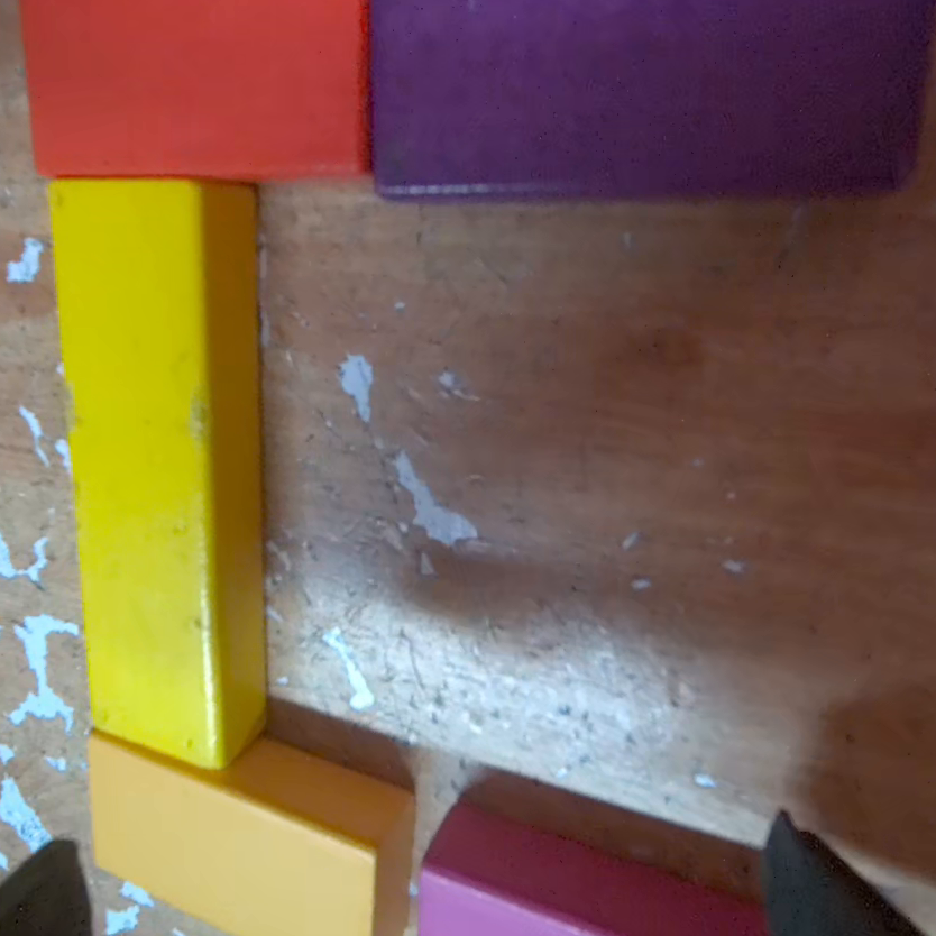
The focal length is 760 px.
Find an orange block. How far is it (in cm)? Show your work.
Location: (240, 850)
Edges: (208, 923), (285, 745)
Span in the image = sqrt((285 - 208)**2 + (923 - 745)**2) = 194 px
Actual span ~ 3.3 cm
Distance = focal length * actual span / span in the image = 760 * 3.3 / 194 = 12.9 cm
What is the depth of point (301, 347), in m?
0.12
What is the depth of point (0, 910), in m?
0.08
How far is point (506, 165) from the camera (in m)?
0.09
